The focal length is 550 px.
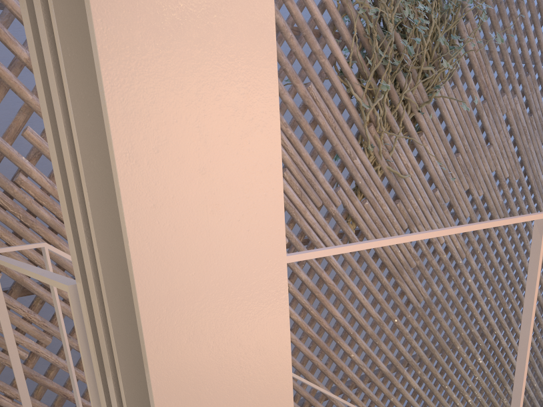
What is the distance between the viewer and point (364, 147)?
2.73 metres

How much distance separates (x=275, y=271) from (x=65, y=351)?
0.85 m

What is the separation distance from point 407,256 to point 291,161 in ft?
2.98

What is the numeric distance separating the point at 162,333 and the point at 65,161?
180 millimetres

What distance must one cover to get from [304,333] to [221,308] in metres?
2.13

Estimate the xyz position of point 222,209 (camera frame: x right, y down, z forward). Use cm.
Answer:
(-4, 1, 49)

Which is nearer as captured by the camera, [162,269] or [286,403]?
[162,269]

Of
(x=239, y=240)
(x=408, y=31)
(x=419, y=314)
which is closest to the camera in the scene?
(x=239, y=240)

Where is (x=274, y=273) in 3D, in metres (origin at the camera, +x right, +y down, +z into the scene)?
(0.00, 0.06, 0.52)

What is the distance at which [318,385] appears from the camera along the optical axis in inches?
99.3

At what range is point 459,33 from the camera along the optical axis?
10.7 ft

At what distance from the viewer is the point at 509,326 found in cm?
385

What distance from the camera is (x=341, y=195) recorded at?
2607mm

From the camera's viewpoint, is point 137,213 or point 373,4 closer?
point 137,213

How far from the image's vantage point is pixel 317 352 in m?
4.41

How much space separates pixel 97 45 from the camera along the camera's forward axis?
1.43ft

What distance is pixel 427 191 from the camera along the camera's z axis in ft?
9.93

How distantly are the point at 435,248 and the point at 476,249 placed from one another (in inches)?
15.6

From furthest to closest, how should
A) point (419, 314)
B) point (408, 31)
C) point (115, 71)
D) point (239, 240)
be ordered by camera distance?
point (419, 314), point (408, 31), point (239, 240), point (115, 71)

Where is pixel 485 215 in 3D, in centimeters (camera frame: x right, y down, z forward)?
(122, 8, 340)

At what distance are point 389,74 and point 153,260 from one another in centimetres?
241

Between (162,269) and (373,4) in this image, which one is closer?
(162,269)

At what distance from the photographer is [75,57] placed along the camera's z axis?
0.51 metres
